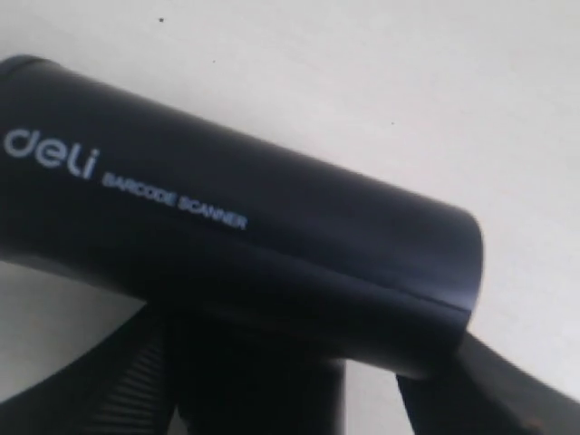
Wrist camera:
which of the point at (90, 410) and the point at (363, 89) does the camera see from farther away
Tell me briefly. The more distant is the point at (363, 89).
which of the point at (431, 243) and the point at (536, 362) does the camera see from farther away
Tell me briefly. The farther one is the point at (536, 362).
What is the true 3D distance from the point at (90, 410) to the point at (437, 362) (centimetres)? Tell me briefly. I get 5.9 centimeters.
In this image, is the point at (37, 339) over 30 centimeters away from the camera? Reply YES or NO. NO
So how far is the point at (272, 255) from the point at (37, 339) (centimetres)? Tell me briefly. Looks like 10.6 centimeters.
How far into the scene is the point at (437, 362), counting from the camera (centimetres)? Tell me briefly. Maybe 8.2 centimeters.
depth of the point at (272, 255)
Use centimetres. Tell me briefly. The camera is 7.3 centimeters from the point at (272, 255).
